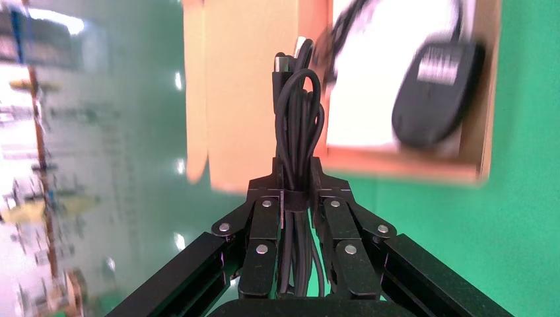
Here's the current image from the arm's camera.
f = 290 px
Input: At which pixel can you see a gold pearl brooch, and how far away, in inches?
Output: I don't see the gold pearl brooch anywhere in the frame.
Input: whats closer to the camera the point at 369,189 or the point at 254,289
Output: the point at 254,289
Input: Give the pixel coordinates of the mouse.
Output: 432,92
